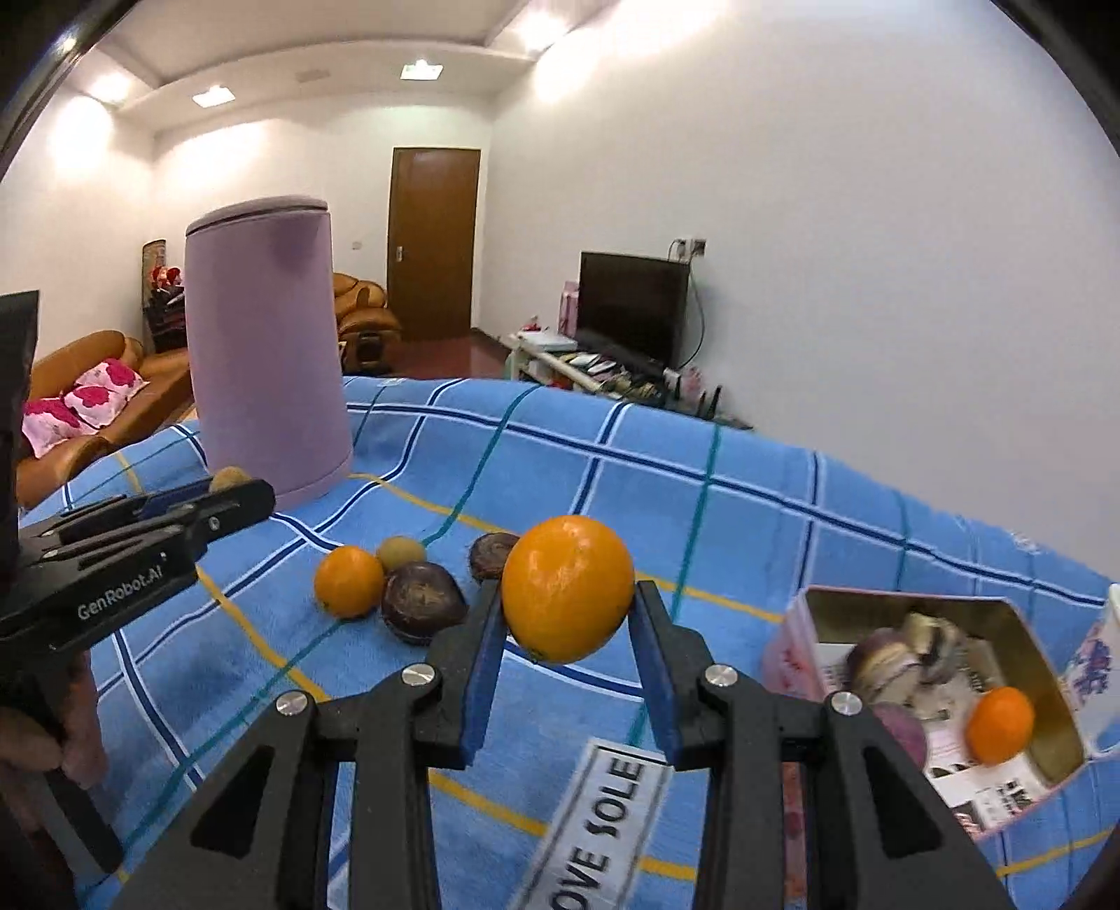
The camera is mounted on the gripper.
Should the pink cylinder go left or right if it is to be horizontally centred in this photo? right
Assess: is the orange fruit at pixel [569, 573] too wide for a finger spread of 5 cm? no
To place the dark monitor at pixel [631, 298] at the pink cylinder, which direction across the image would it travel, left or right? left
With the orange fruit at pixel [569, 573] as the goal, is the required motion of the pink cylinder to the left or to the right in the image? right
